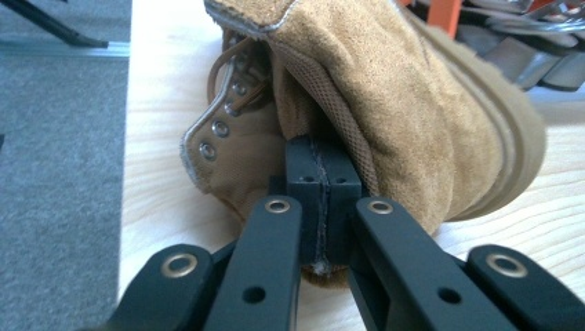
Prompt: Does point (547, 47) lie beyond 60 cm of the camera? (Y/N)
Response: N.

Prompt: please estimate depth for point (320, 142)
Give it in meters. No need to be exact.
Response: 0.11 m from the camera.

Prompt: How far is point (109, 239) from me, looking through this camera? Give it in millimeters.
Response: Approximately 732 mm.

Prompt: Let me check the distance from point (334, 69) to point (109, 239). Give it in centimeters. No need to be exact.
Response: Straight line: 82 cm.

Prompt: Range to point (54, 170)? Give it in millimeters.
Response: Roughly 793 mm from the viewpoint.

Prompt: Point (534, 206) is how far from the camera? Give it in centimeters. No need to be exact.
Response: Roughly 23 cm.

